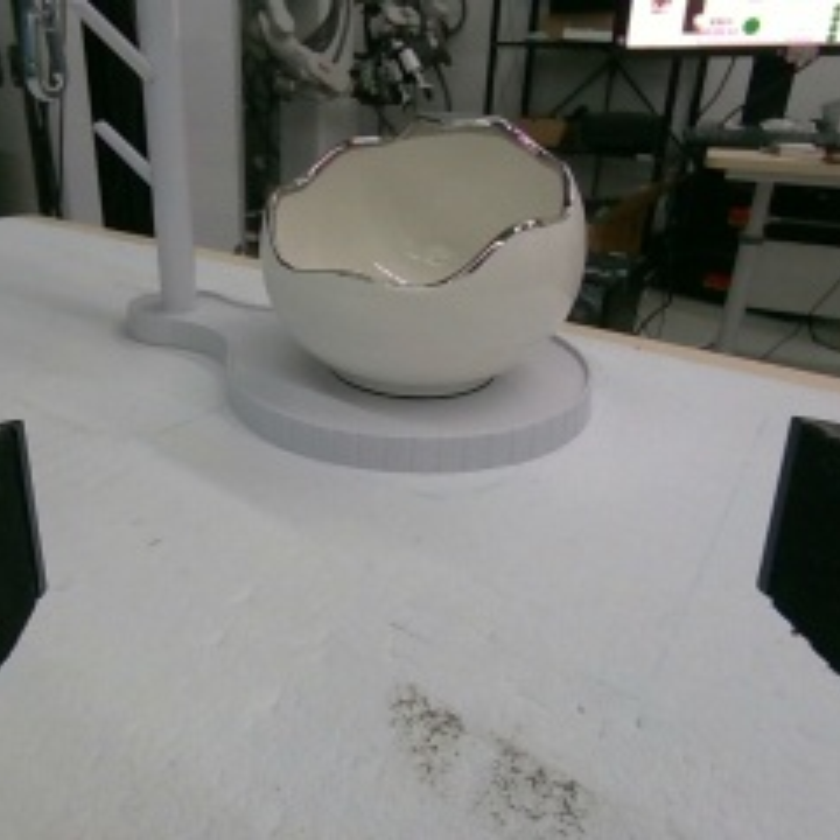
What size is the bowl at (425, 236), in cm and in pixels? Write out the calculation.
Actual span ≈ 12.3 cm
Opposite edges: (264, 257), (582, 257)
Apparent span = 582 − 264 = 318 px
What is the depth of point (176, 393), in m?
0.36
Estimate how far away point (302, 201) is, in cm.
34.5
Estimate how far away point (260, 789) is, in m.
0.17
